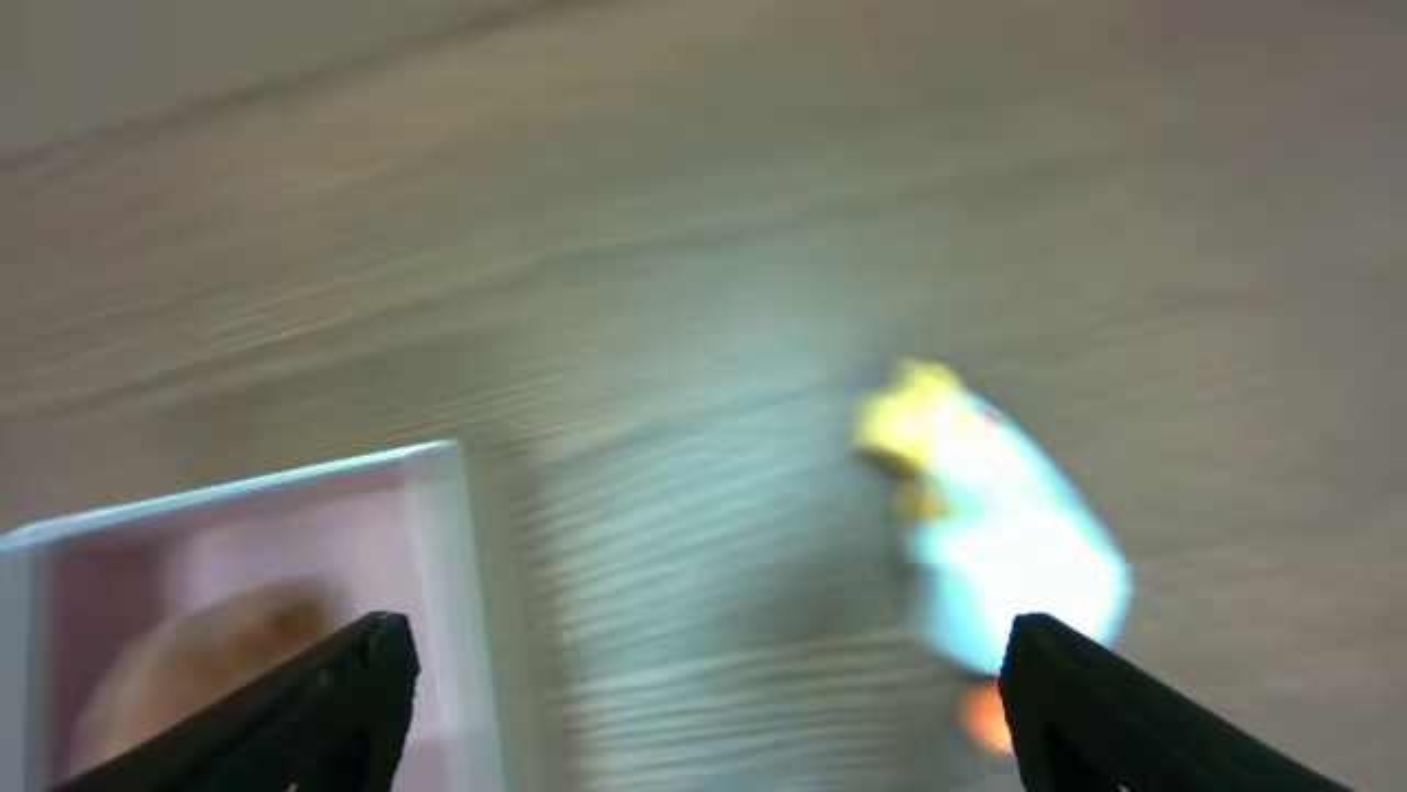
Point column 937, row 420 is 4.1 centimetres above the table.
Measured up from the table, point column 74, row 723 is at 7.2 centimetres.
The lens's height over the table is 36.0 centimetres.
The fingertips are 26.1 centimetres off the table.
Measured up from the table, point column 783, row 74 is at 0.0 centimetres.
